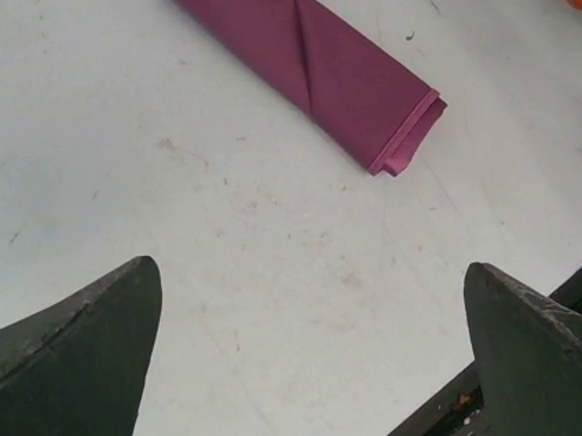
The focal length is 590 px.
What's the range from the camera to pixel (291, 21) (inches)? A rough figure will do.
around 19 in
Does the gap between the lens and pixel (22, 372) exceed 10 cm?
no
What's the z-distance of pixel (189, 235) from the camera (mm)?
around 433 mm
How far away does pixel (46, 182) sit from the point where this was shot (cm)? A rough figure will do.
around 42 cm
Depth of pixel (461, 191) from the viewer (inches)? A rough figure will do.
around 19 in
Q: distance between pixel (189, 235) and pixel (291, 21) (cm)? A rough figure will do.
around 19 cm
